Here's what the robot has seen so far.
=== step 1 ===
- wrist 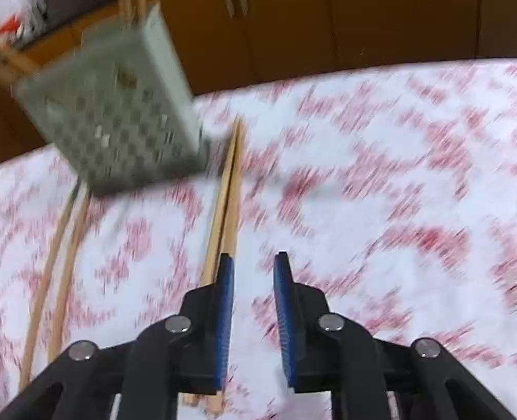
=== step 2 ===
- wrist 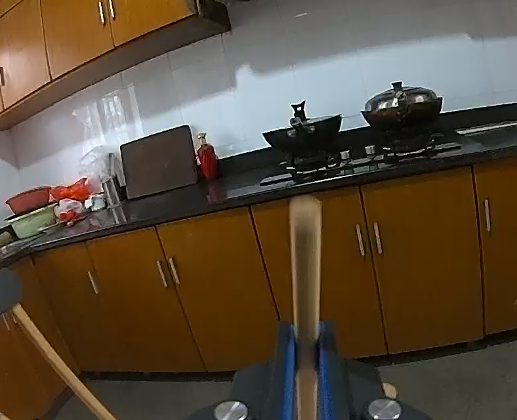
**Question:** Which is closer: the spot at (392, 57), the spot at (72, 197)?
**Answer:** The spot at (392, 57).

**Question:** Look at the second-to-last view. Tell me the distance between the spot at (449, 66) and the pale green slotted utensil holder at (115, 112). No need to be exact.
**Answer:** 39 cm.

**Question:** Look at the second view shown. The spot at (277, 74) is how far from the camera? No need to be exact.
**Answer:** 182 cm.

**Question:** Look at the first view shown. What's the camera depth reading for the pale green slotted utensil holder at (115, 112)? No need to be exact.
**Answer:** 22 cm.

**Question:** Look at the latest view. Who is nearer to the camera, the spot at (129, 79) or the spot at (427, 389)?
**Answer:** The spot at (427, 389).

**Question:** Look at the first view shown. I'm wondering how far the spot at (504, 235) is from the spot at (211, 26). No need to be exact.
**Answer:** 134 cm.

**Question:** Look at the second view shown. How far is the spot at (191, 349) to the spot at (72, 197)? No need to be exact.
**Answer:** 114 cm.

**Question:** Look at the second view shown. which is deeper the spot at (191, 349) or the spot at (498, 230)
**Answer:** The spot at (191, 349).

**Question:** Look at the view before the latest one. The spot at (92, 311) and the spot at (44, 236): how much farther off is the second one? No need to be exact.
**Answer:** 7 cm.

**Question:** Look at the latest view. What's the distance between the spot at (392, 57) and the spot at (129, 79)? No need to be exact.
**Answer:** 134 cm.

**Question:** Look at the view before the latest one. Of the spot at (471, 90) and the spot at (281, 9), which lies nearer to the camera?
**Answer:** The spot at (471, 90).

